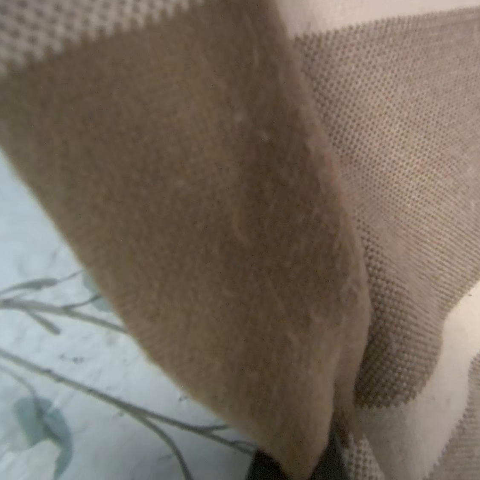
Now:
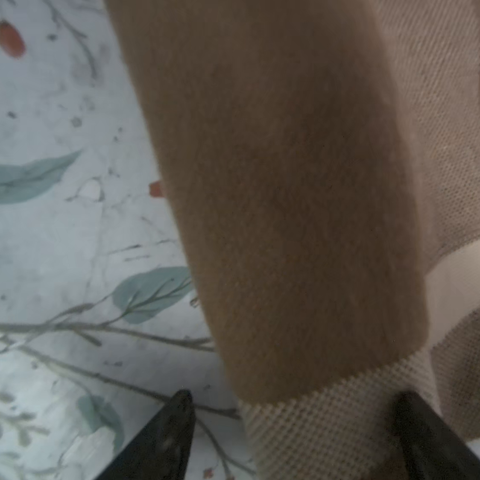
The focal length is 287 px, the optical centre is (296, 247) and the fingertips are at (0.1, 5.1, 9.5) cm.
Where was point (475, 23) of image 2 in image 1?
out of view
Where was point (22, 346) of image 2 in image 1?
out of view
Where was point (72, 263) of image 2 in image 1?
[38, 226]
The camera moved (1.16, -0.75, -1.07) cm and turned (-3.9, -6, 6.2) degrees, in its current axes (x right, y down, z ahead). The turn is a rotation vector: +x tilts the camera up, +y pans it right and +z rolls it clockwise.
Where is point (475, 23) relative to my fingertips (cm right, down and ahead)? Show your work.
Same point in image 1: out of view, so can't triangulate
Estimated depth ≈ 12.0 cm
Right of the camera ≈ 7.5 cm
Down from the camera ≈ -8.8 cm
From the fingertips = (right, down, depth) − fingertips = (7.5, -8.8, 12.0) − (0.1, 5.1, 9.5) = (7.4, -13.9, 2.5) cm
Between the fingers? no
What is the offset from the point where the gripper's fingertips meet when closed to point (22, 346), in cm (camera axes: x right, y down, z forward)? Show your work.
Same point in image 1: out of view, so can't triangulate
Estimated depth ≈ 8.0 cm
Right of the camera = (x − centre x) × depth / focal length = (22 − 296) × 8.0 / 287 = -7.6 cm
Down from the camera = (y − centre y) × depth / focal length = (346 − 247) × 8.0 / 287 = 2.8 cm
From the fingertips = (right, down, depth) − fingertips = (-7.6, 2.8, 8.0) − (0.1, 5.1, 9.5) = (-7.7, -2.3, -1.5) cm
Between the fingers? no
